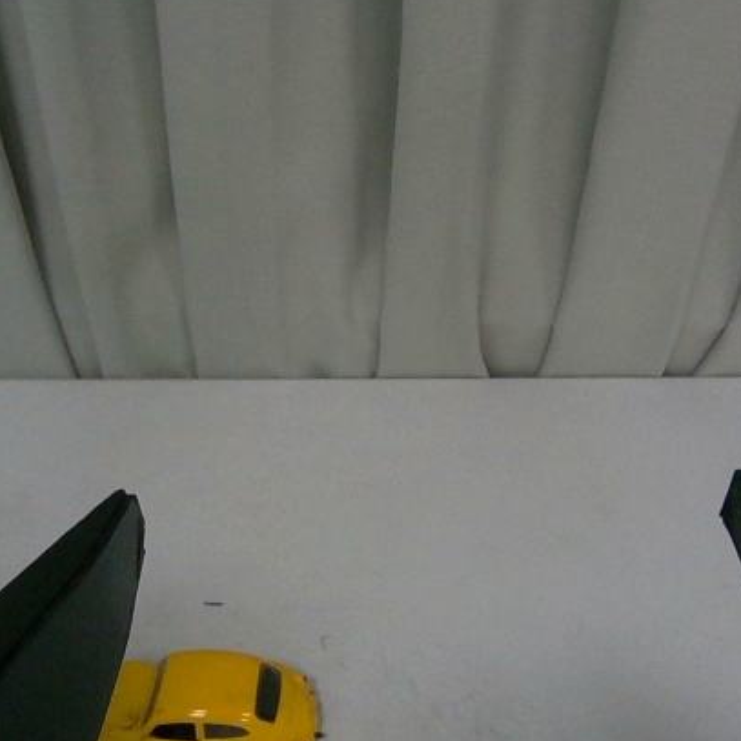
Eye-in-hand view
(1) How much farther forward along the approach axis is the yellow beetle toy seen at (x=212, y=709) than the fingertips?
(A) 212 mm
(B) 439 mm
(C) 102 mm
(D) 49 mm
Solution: C
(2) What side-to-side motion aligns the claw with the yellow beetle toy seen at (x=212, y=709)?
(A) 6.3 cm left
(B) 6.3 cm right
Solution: A
